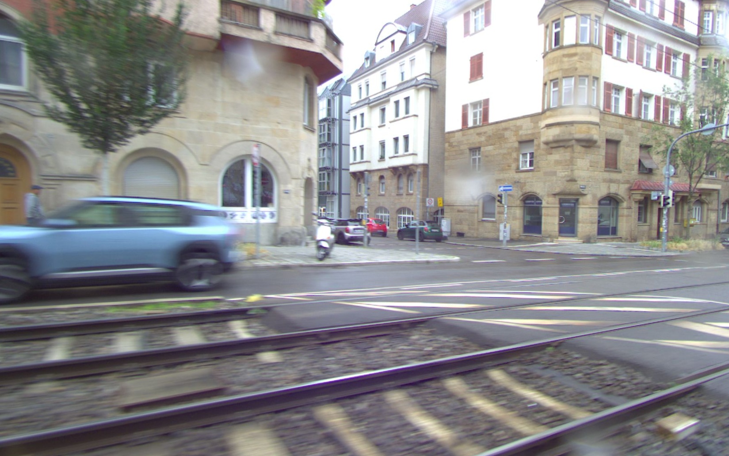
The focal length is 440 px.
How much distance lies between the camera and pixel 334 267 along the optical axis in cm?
1106

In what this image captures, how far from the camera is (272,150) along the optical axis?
52.4 ft

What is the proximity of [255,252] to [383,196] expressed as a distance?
34212 millimetres

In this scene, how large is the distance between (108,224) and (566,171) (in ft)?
76.9

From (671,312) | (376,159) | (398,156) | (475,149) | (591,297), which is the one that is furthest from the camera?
(376,159)

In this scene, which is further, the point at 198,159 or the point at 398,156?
the point at 398,156

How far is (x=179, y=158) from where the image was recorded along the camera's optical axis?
1451cm

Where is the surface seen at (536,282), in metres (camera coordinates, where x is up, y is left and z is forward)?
(-1.10, -3.64, 9.01)

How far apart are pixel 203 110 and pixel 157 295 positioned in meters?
9.63

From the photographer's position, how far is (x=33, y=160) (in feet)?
42.6

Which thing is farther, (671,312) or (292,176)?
(292,176)

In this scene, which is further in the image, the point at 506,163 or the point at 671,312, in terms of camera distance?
the point at 506,163

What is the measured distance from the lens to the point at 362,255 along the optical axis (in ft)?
43.0

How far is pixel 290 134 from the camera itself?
1625cm

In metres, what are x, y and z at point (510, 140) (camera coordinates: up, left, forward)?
(5.46, -9.53, 27.92)

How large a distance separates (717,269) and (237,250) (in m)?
13.8

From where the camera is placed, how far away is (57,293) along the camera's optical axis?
678 centimetres

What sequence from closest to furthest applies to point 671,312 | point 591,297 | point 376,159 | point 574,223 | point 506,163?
1. point 671,312
2. point 591,297
3. point 574,223
4. point 506,163
5. point 376,159

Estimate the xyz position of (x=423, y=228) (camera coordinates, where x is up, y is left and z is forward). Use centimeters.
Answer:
(0, -392, 2852)

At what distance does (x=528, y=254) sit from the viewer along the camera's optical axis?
1666 centimetres

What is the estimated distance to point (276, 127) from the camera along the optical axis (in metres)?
16.0

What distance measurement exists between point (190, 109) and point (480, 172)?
2115 cm

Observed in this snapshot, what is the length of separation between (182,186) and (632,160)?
1041 inches
